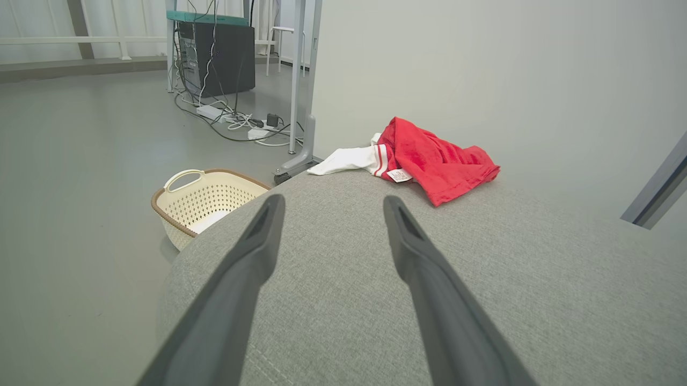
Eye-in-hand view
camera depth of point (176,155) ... 1133 mm
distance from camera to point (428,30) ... 713 mm
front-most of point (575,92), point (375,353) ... Point (375,353)
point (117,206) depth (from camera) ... 823 mm
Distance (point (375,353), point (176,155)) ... 1228 mm
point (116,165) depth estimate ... 1023 mm
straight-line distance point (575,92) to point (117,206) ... 1318 mm
